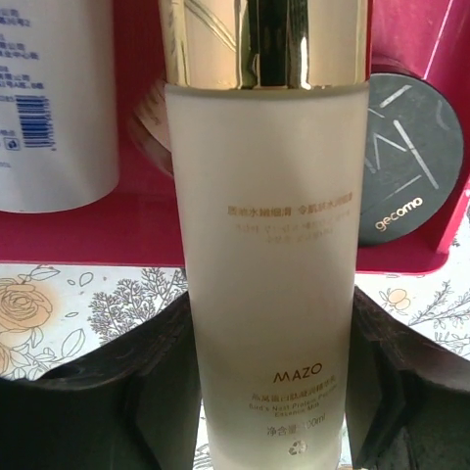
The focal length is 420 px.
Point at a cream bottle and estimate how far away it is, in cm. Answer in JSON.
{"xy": [267, 58], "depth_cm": 7.5}
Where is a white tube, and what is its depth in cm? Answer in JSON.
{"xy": [17, 56], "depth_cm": 9.3}
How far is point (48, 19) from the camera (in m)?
0.092
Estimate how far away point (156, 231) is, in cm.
14.4
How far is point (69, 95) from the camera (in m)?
0.103
